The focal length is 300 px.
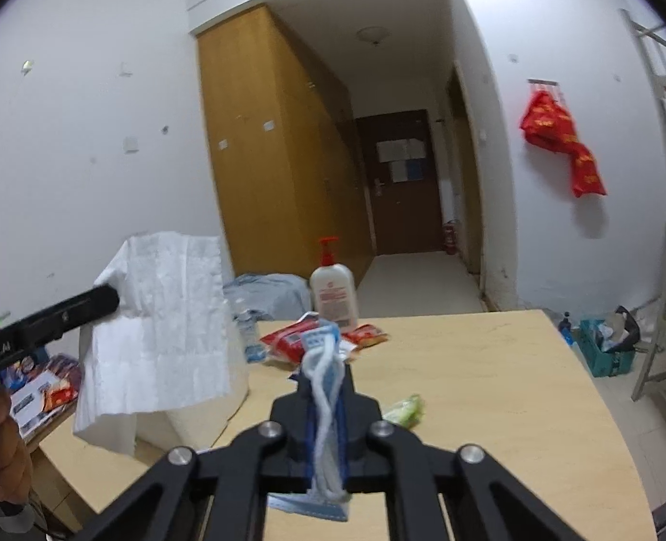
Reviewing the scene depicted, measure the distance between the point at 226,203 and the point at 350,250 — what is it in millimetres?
1429

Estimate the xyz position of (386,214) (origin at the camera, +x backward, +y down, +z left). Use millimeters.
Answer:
(-4151, -811, -776)

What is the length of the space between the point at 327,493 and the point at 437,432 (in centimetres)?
26.7

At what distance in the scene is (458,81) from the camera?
1.878 metres

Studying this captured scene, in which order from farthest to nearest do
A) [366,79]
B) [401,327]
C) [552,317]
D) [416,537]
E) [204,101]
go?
[366,79] > [204,101] > [552,317] > [401,327] > [416,537]

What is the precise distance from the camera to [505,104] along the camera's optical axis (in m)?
1.186

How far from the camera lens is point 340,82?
131.82 inches

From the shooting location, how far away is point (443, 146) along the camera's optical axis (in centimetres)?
363.2

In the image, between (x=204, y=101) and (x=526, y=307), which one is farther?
(x=204, y=101)

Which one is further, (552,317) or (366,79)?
(366,79)

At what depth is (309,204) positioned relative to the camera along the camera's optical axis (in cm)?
200.8

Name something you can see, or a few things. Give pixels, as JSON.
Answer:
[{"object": "light blue face mask", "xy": [323, 353]}]

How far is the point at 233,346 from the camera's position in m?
0.408

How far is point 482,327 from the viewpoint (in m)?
0.515

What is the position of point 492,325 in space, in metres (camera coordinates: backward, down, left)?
(-0.515, 0.103, -0.317)

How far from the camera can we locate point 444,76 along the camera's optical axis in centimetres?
247.6

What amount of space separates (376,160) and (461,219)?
1.530 metres

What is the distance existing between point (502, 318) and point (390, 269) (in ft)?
10.048
